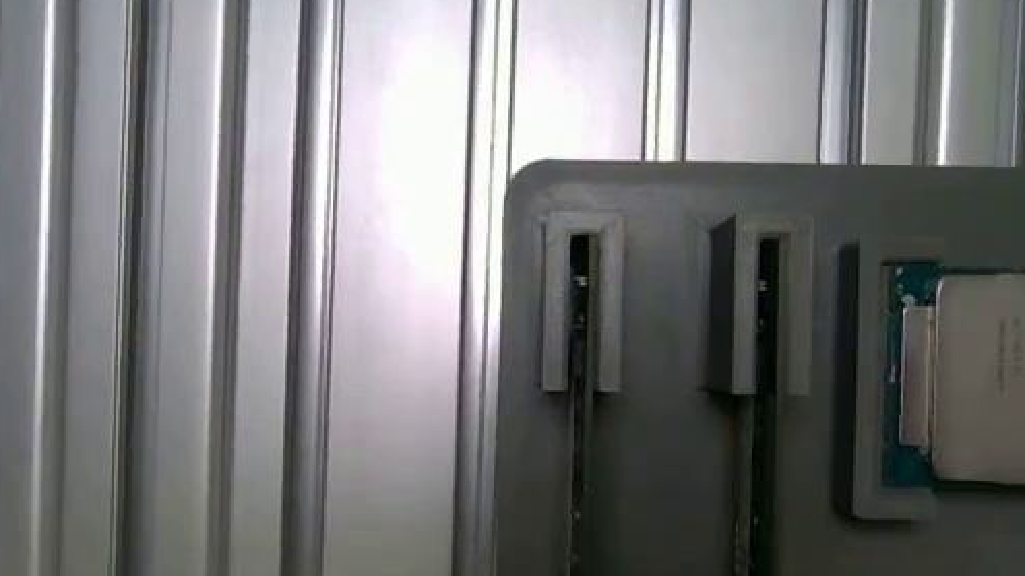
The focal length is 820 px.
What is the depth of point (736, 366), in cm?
15.8
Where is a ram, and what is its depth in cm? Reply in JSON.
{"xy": [579, 473], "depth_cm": 17.4}
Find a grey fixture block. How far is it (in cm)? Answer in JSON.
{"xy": [678, 370], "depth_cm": 17.7}
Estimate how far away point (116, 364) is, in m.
0.190
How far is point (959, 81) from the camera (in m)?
0.183
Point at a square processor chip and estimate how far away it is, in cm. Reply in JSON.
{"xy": [1021, 370], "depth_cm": 16.2}
